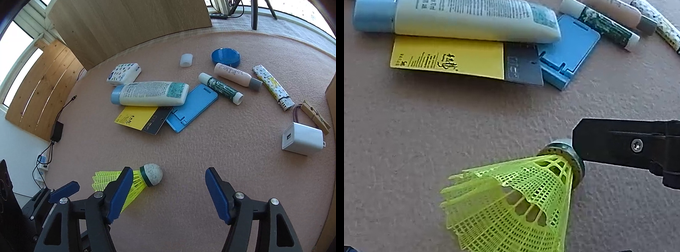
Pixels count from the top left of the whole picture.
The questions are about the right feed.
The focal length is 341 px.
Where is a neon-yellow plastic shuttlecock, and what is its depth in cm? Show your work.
Position in the image: (517, 215)
Edges: (442, 195), (568, 222)
Size in the image = √((568 − 442)² + (222 − 195)²) = 129 px
Physical size ≈ 6.2 cm
Distance from the camera = focal length × physical size / size in the image = 341 × 6.2 / 129 = 16.4 cm
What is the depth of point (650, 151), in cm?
11.4
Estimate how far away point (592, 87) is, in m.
0.230
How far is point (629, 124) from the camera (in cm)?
12.4
